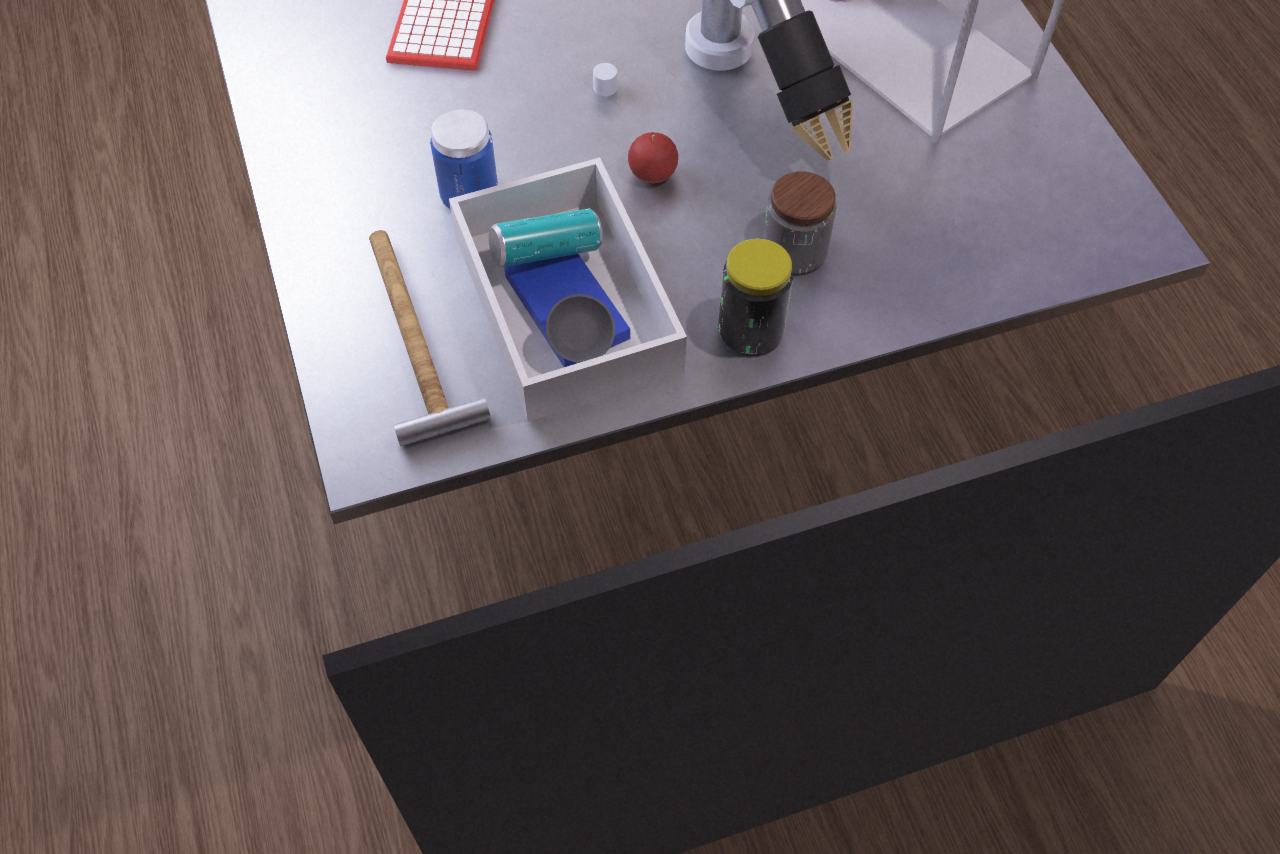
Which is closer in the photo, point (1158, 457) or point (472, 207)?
point (1158, 457)

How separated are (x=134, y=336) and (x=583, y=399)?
4.317 feet

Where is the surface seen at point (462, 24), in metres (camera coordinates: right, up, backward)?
(-0.255, 0.579, -1.892)

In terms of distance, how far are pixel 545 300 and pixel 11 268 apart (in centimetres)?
149.8

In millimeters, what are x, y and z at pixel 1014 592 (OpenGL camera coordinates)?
(425, -188, -1493)

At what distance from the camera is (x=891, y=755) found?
1937 millimetres

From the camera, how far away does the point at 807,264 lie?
1.657 m

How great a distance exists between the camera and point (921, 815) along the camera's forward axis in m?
2.042

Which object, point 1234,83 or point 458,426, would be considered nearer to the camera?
point 458,426

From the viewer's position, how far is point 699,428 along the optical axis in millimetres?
2411

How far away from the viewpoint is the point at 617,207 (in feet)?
5.367

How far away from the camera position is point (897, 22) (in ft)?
6.281

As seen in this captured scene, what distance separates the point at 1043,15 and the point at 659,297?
1.864m

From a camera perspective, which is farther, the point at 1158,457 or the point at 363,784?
the point at 363,784

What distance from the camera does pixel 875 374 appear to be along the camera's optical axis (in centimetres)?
247.6

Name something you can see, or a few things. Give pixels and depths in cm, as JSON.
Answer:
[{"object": "cap", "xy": [605, 79], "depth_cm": 181.5}]

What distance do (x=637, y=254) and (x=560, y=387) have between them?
8.05 inches

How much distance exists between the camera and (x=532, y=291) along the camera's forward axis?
1.629m
